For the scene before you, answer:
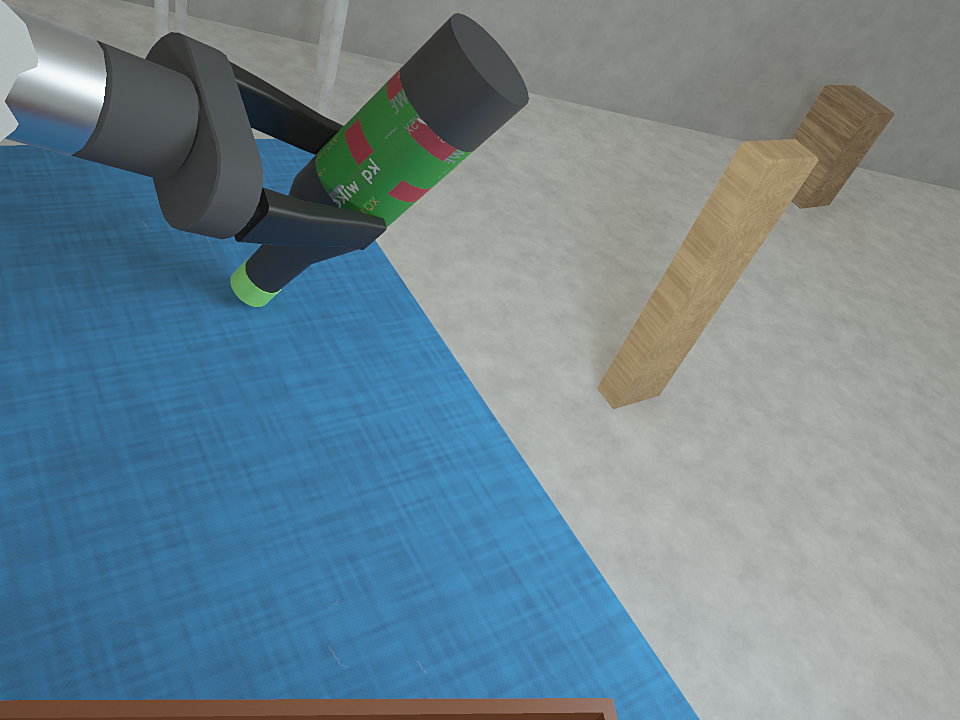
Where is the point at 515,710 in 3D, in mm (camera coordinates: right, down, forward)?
(14, 141, 311)

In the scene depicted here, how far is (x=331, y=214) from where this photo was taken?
41.7cm

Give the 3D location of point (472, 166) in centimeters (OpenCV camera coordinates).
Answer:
(-2.1, -54.4, 217.2)

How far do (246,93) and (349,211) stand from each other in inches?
3.28

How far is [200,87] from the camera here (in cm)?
36.6

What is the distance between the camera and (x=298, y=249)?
1.580ft

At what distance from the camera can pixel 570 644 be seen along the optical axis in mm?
423

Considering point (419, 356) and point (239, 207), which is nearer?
point (239, 207)

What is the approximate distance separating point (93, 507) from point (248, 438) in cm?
9.0

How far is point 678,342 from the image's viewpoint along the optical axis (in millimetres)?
1551

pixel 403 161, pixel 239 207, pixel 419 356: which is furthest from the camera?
pixel 419 356

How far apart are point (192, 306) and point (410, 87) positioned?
0.714 feet

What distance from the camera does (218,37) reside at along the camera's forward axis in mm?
2261

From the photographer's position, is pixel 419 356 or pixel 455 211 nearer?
pixel 419 356

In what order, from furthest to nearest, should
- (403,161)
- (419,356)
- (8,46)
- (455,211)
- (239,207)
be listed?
(455,211) → (419,356) → (403,161) → (239,207) → (8,46)

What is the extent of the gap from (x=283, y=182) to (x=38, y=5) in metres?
1.95

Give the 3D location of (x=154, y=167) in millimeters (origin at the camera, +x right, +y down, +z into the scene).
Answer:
(-152, -90, 361)

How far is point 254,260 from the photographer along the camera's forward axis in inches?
19.94

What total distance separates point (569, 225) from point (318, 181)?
5.608ft

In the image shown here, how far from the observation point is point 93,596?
1.204 feet

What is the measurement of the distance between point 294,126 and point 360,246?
0.260 ft

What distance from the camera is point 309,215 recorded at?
0.40 metres

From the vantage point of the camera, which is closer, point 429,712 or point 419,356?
point 429,712
